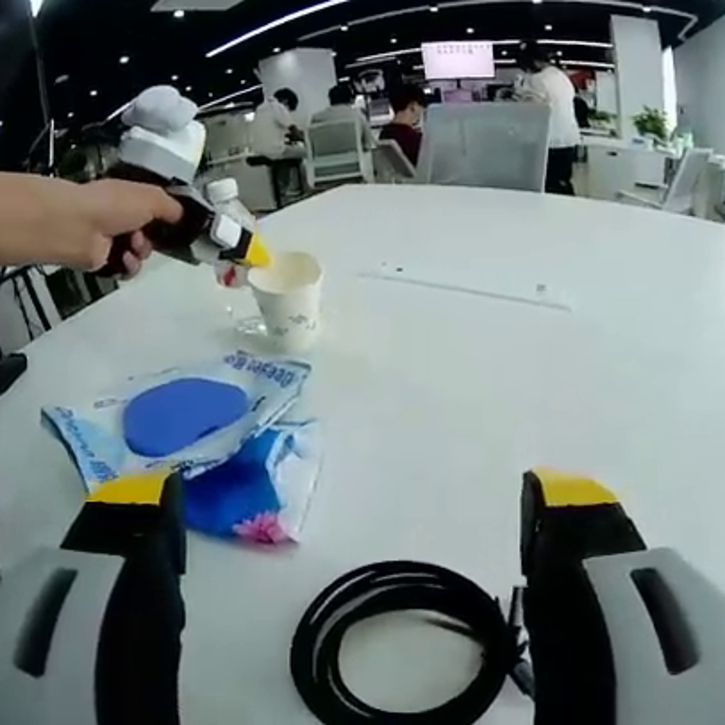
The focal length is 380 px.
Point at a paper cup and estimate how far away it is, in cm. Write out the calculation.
Pixel: (286, 288)
Opposite edges: (258, 301), (318, 301)
Size in the image = 318 - 258 = 60 px
Physical size ≈ 5.9 cm
Depth = focal length · physical size / size in the image = 380 · 5.9 / 60 = 37.4 cm
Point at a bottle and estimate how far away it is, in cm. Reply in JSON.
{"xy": [224, 193], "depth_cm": 38.3}
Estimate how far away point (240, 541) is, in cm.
20.7
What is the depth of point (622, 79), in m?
3.214
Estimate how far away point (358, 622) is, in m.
0.153
